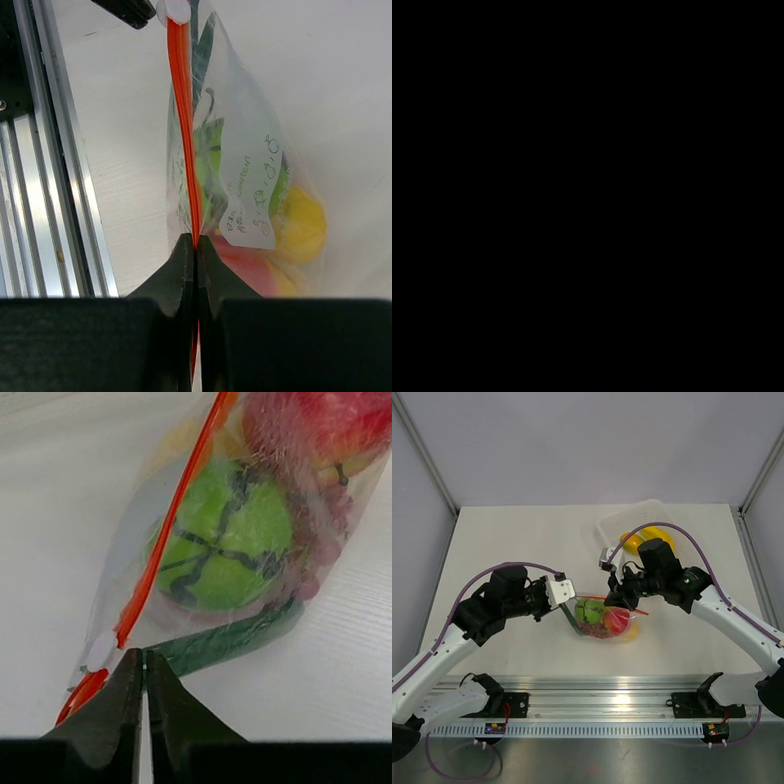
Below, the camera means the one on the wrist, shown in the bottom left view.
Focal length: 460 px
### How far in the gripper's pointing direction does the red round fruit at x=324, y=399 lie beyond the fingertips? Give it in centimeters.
11.5 centimeters

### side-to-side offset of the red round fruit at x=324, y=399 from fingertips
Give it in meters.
0.075 meters to the right

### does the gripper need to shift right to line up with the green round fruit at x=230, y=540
Yes

